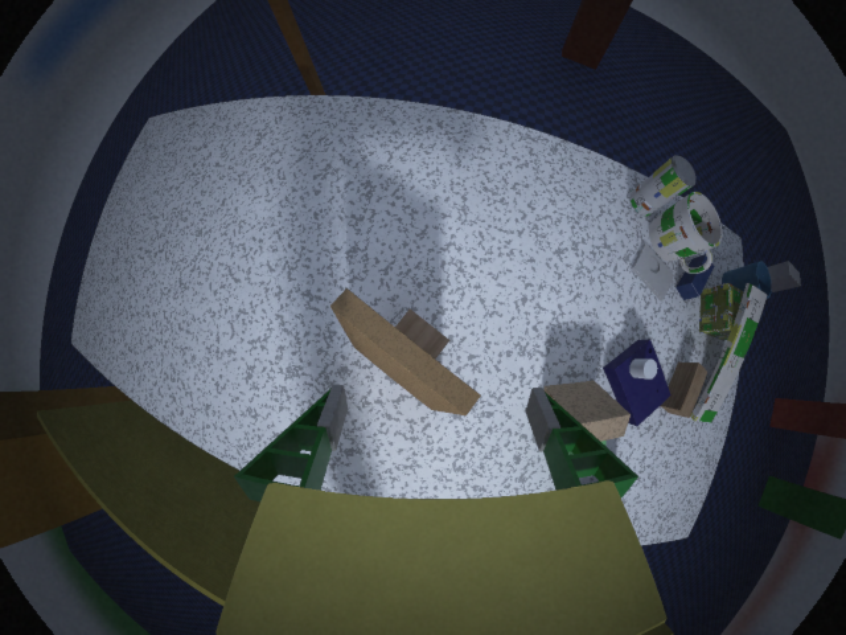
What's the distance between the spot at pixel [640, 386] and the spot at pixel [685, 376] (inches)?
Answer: 4
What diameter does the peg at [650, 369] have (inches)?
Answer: 1
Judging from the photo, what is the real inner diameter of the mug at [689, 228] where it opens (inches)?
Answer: 3
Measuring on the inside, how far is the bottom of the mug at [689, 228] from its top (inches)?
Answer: 4
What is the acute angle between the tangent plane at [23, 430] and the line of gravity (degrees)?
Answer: 1
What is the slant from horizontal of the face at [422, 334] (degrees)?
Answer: 0
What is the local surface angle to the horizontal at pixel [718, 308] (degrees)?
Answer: 90
